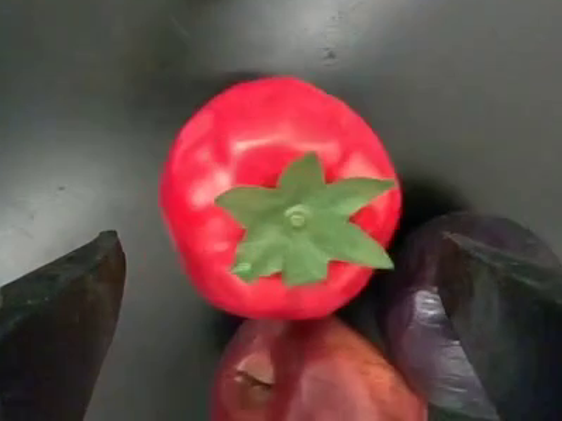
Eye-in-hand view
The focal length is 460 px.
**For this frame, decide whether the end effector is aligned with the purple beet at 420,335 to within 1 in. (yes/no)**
no

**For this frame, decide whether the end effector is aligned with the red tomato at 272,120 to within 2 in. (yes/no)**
yes

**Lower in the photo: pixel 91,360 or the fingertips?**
In the photo, pixel 91,360 appears lower than the fingertips.

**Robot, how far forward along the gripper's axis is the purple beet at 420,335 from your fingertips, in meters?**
Something like 0.013 m.

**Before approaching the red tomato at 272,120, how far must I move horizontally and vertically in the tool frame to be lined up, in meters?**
The gripper should go 0.002 m left and 0.028 m up.

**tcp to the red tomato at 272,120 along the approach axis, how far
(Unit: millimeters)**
15 mm more.

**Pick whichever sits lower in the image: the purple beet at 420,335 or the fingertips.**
The purple beet at 420,335 is lower in the image.

